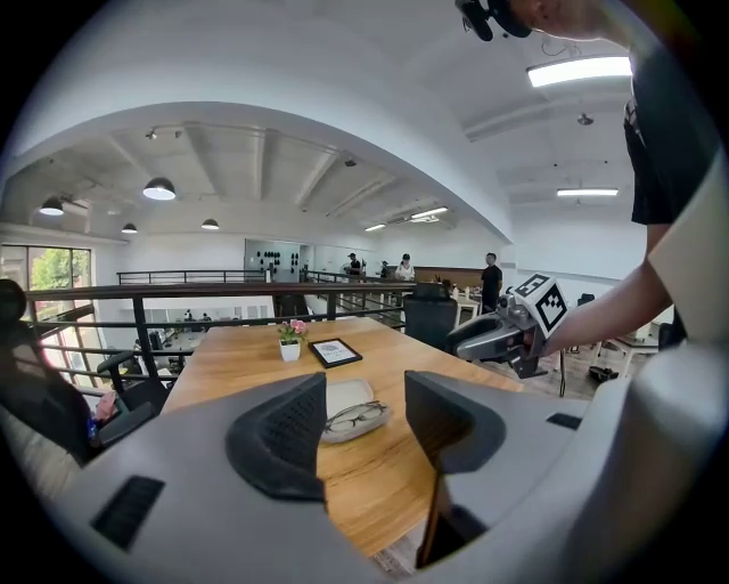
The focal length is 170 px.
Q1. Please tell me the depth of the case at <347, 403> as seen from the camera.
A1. 0.36m.

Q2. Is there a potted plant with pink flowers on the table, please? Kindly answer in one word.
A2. Yes

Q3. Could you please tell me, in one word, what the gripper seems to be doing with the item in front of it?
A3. Grasping

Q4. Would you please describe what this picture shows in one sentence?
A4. A gripper with dark fingers reaches over a wooden table holding a pair of glasses in an open case, a small potted plant and a framed item, while a person holds another gripper at the right and others stand in the background of a bright, white-walled office.

